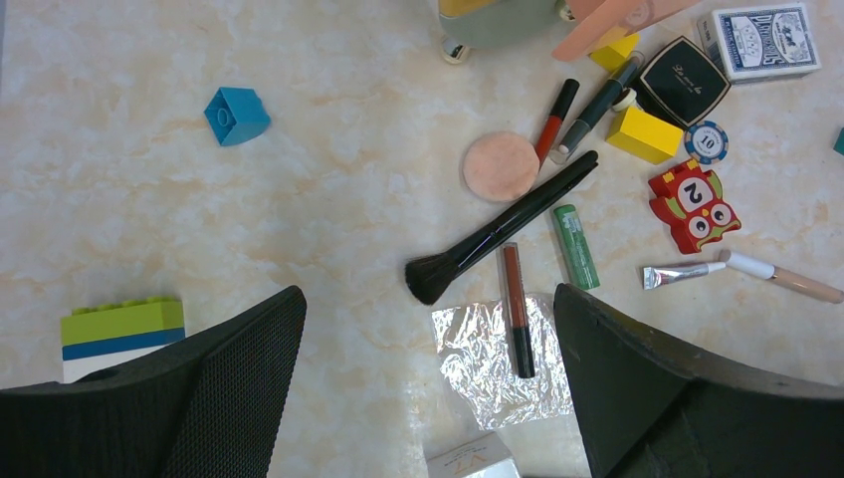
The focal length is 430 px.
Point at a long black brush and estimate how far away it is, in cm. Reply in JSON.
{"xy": [432, 271], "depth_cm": 32.5}
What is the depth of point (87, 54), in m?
0.337
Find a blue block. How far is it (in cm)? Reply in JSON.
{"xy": [238, 119], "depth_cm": 31.0}
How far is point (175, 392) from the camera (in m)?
0.073
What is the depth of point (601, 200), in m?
0.360
